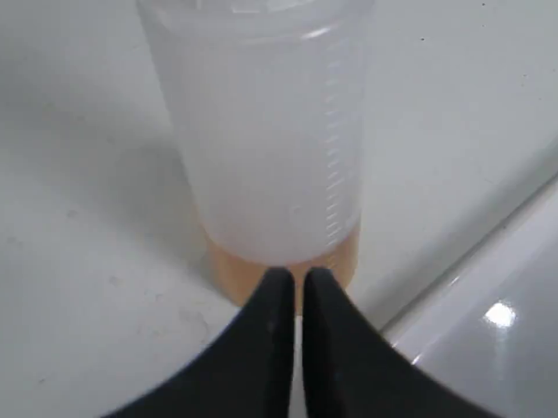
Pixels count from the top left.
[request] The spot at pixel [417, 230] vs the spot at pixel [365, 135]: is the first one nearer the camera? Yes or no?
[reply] yes
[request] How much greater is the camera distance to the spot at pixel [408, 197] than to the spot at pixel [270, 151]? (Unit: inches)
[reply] Approximately 5.1 inches.
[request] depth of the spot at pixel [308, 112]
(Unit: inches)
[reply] 5.8 inches, roughly.
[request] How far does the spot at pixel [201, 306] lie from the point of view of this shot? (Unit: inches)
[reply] Its depth is about 9.6 inches.
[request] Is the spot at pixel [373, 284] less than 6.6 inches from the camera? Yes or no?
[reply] no
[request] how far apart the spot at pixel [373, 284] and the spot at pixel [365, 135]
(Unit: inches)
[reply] About 4.1 inches.
